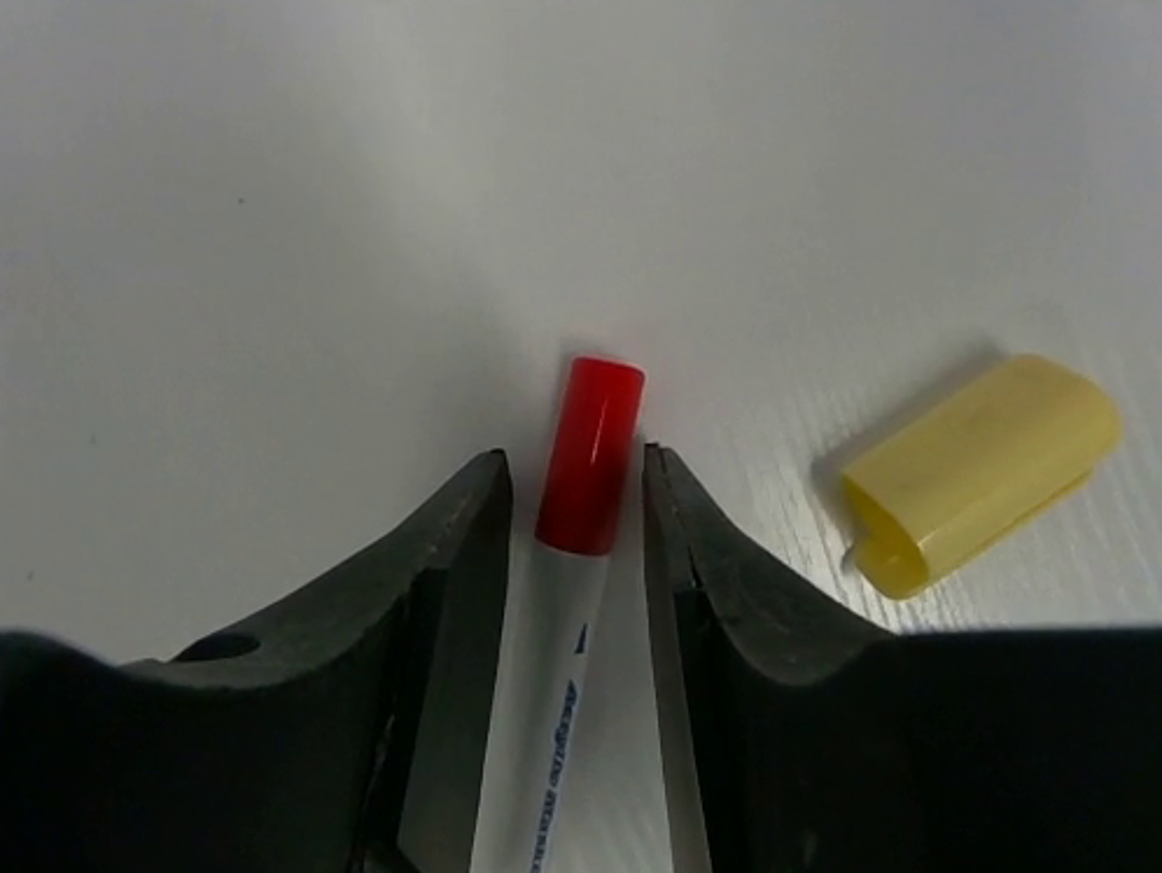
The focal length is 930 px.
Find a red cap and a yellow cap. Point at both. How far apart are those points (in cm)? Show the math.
Red cap: pixel (589, 454), depth ≈ 14.5 cm
Yellow cap: pixel (981, 470), depth ≈ 13.7 cm
Difference in the image plane ≈ 5.9 cm
Depth difference = 14.5 - 13.7 = 0.8 cm
Total distance = √(difference in the image plane² + depth difference²) = √(5.9² + 0.8²) = 6.0 cm
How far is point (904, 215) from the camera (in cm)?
15.6
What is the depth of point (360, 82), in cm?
15.5
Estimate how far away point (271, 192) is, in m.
0.153
